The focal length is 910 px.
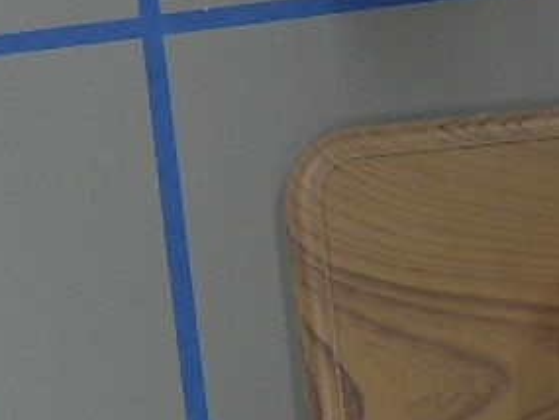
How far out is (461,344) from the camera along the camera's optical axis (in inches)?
16.19

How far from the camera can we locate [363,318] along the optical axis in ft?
1.339

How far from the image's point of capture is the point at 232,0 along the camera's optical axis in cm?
42.3

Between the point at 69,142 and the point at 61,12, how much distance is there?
6.2 cm

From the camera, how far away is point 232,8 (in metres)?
0.423

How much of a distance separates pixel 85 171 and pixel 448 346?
0.589 feet

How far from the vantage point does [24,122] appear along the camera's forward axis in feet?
1.355

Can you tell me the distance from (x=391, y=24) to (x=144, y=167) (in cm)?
13.4

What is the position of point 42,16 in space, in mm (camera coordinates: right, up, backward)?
(-111, 91, -415)

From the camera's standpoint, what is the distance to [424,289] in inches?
16.17

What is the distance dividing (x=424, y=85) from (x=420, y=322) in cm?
10.9

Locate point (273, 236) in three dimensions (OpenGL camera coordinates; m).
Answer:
(-0.003, -0.012, -0.421)

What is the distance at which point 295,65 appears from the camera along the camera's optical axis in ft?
1.392

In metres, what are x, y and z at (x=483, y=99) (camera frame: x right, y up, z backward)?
(0.094, 0.052, -0.431)

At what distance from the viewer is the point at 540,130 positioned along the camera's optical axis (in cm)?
41.8

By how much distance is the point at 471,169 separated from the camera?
16.32 inches

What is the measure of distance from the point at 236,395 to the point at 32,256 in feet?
0.368

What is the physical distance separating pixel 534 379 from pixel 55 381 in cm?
21.1
